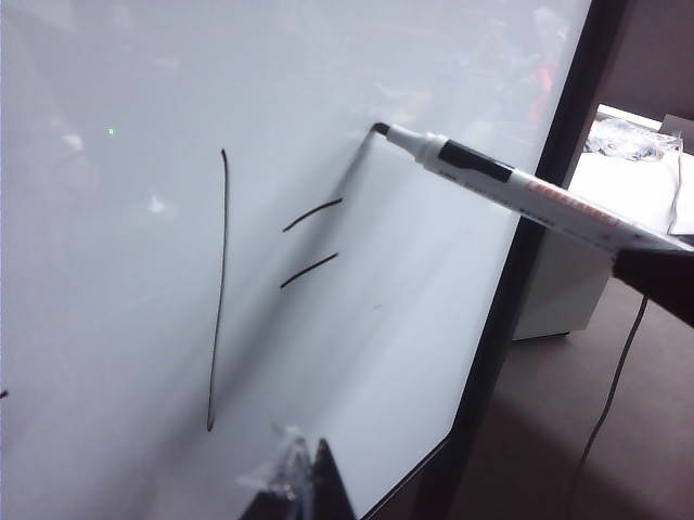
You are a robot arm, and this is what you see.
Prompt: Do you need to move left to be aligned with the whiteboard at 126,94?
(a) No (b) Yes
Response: b

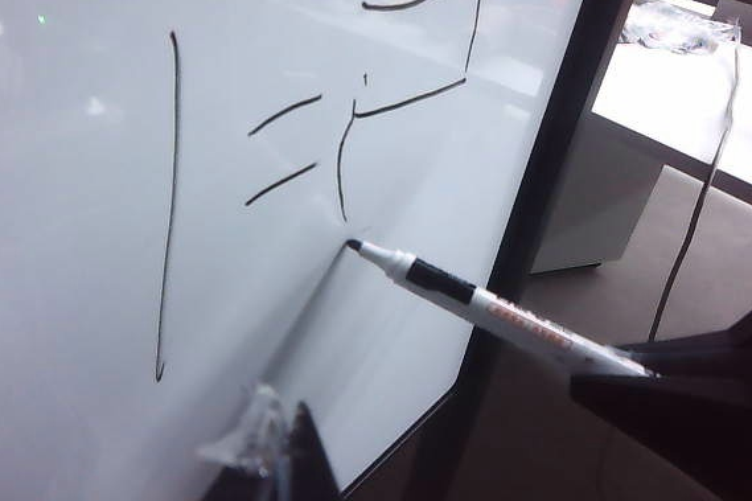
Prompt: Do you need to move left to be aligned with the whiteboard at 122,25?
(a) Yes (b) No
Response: a

